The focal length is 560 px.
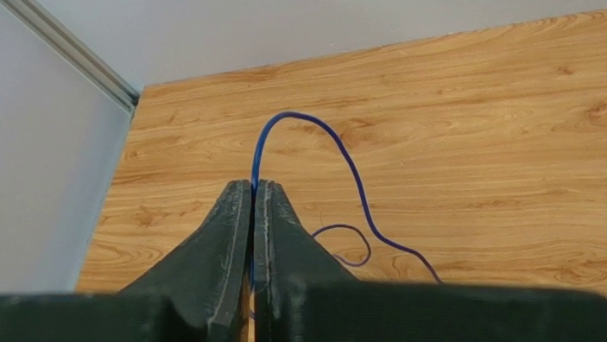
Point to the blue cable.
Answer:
(352, 166)

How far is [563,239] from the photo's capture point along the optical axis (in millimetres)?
609

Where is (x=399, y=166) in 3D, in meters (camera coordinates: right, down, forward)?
(0.121, -0.008, 0.729)

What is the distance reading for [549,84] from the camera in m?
0.696

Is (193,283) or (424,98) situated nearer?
(193,283)

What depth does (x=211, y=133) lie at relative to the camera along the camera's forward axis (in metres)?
0.902

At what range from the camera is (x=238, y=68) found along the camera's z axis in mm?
941

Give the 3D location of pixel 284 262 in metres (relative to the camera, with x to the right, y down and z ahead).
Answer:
(-0.003, 0.015, 0.092)

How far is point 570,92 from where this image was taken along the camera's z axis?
2.234 feet

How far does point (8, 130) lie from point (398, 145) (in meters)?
0.590

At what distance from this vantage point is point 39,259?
865 mm

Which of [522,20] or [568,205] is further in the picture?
[522,20]

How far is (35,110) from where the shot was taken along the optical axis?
0.872m

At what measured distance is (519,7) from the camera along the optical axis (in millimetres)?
732

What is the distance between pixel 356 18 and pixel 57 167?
1.784ft

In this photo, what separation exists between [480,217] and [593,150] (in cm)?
14.0

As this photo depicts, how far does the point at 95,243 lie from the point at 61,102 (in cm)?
25.0

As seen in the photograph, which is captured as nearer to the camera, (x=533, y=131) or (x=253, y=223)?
(x=253, y=223)
